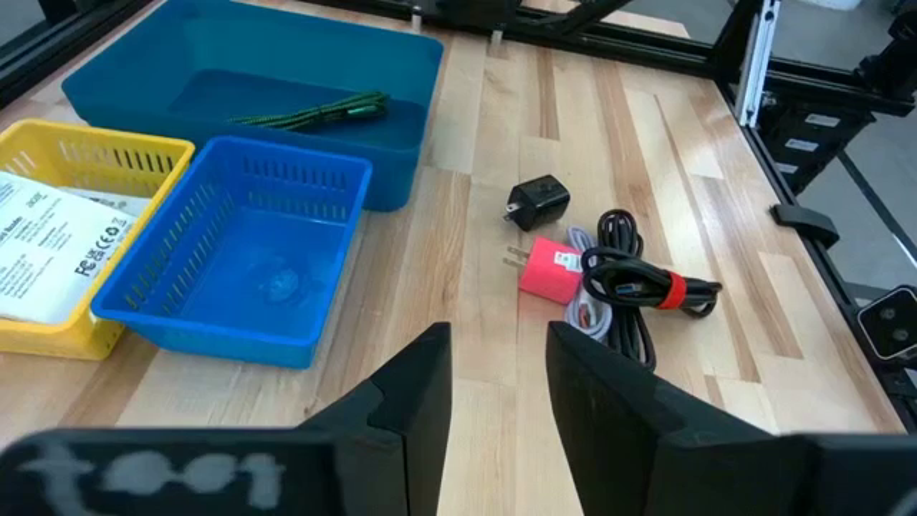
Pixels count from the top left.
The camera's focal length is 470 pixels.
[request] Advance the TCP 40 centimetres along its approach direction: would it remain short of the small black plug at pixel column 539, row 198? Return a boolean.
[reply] false
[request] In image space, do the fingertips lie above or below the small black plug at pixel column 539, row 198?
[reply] The fingertips appear below the small black plug at pixel column 539, row 198 in the photo.
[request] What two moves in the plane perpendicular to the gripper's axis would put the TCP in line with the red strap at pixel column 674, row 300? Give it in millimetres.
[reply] It's 134 millimetres to the right and 77 millimetres down in the gripper's frame.
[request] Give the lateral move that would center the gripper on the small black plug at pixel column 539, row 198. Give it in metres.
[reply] Close to 0.051 metres to the right.
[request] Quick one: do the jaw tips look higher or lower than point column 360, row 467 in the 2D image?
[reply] In the 2D image, the jaw tips appear higher than point column 360, row 467.
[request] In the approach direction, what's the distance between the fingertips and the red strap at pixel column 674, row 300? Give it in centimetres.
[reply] It's 19.3 centimetres.
